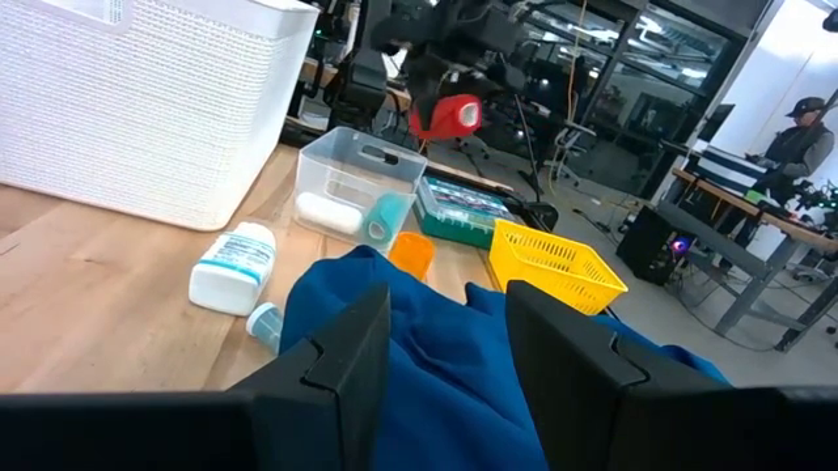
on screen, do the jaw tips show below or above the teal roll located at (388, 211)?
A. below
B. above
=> A.
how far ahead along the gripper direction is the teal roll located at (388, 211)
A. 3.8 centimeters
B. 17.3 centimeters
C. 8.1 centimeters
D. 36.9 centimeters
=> D.
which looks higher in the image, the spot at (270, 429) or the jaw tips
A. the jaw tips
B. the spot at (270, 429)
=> A.
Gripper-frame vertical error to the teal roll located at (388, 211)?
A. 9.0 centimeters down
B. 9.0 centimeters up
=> A.
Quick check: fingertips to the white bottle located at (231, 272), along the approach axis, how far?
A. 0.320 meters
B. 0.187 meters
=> B.
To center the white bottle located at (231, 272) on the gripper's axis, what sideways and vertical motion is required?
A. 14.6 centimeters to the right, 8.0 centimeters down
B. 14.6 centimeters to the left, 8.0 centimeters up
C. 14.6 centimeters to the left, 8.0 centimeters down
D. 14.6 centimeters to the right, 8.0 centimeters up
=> C.
